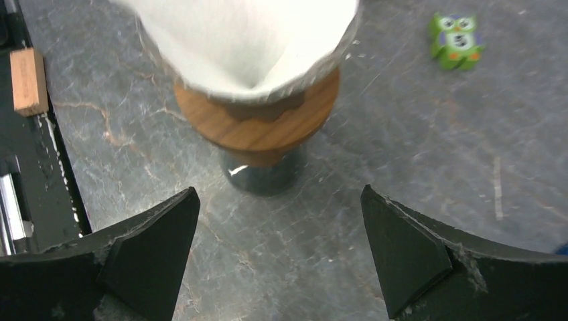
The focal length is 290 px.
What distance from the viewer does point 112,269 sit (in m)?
0.07

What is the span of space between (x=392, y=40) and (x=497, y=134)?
163 mm

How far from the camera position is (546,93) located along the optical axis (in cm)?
34.1

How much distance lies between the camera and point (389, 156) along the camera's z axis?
31.1 cm

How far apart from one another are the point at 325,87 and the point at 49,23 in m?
0.38

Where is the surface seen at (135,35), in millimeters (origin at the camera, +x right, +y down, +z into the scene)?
(-179, -154, 350)

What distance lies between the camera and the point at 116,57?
0.34 m

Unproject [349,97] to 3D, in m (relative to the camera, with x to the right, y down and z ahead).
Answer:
(0.076, -0.073, 0.332)

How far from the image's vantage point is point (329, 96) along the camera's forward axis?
0.17m

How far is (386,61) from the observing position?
34.8 cm

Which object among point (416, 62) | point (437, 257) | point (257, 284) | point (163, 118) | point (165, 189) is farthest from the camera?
point (416, 62)

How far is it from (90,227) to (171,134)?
0.12 metres

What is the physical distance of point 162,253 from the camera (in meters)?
0.10

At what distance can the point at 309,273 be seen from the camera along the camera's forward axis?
0.894 ft

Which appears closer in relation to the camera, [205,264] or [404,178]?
[205,264]

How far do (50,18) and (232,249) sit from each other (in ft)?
1.19

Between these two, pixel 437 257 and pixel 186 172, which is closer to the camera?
pixel 437 257
